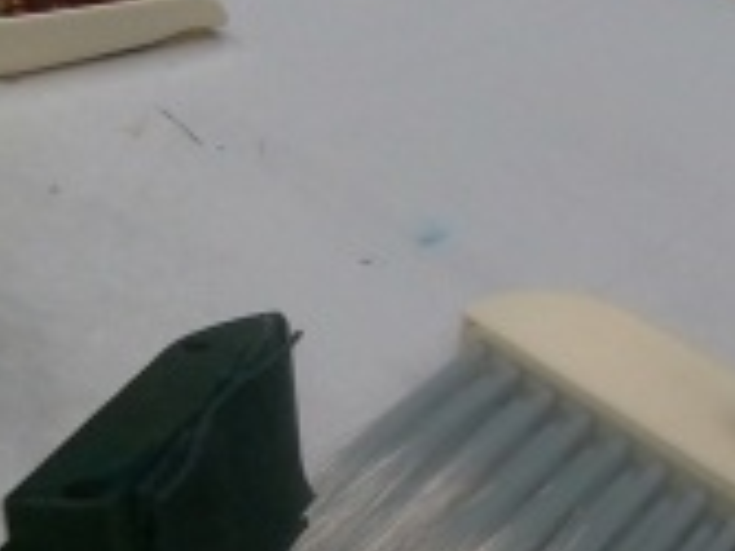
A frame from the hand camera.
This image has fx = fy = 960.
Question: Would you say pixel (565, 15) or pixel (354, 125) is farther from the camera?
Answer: Pixel (565, 15) is more distant.

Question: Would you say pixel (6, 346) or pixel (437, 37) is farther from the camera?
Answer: Pixel (437, 37) is more distant.

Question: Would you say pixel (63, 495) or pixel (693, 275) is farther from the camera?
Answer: Pixel (693, 275) is more distant.

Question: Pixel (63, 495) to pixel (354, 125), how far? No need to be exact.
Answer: Somewhere around 26 centimetres.

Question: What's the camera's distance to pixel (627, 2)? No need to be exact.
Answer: Somewhere near 43 centimetres.

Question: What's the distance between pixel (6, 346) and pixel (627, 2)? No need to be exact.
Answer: Just about 31 centimetres.

